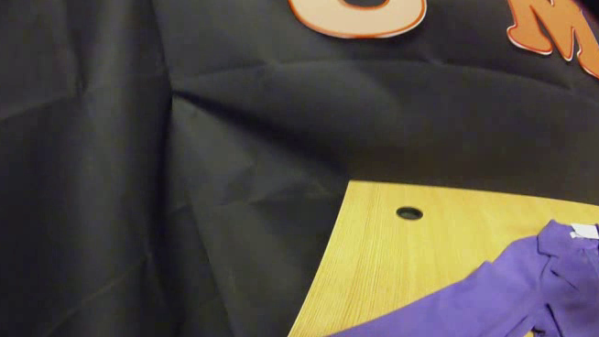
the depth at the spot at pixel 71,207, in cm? 38.2
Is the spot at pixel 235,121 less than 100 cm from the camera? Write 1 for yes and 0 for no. 1
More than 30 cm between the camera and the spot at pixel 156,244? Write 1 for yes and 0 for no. 1
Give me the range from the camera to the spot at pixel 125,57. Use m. 0.486
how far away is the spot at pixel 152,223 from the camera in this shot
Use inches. 22.2
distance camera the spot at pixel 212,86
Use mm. 660
